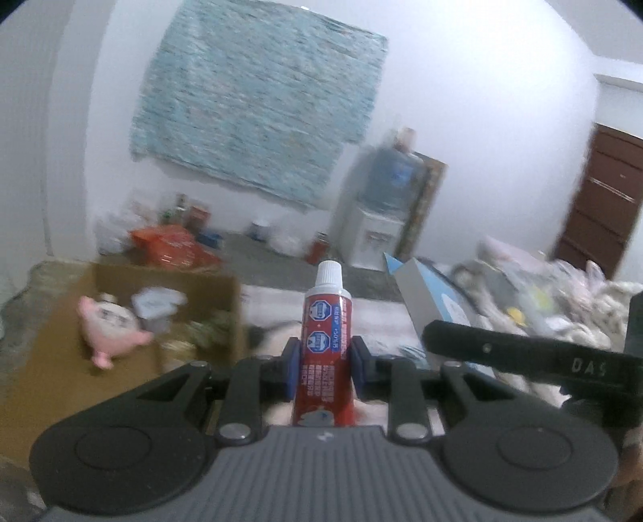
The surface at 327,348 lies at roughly 13.6cm from the camera.
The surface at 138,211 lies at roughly 135.6cm from the camera.
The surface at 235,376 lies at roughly 8.4cm from the camera.
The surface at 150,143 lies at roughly 142.5cm from the camera.
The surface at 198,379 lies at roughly 8.0cm from the camera.
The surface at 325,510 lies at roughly 3.7cm from the camera.
